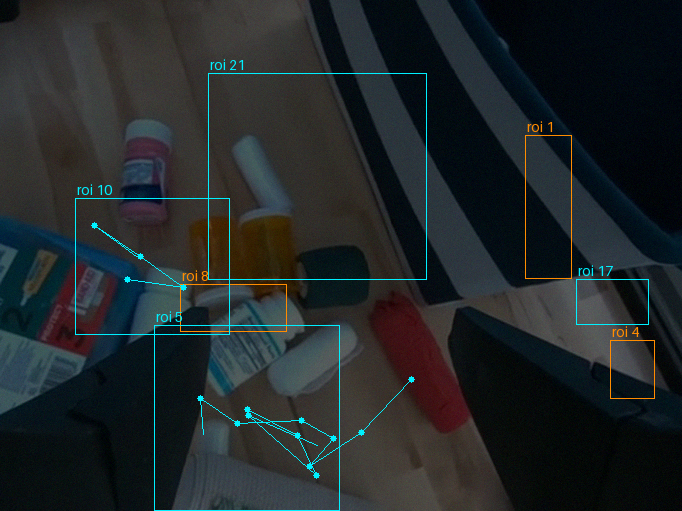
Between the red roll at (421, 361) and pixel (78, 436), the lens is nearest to pixel (78, 436).
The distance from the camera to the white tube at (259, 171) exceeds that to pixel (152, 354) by 12.8 inches.
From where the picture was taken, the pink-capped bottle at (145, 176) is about 13.9 inches away.
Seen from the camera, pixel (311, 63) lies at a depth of 18.9 inches.
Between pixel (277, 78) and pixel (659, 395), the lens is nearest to pixel (659, 395).
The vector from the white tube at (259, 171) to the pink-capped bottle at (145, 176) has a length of 3.8 inches.
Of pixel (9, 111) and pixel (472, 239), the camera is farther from pixel (9, 111).
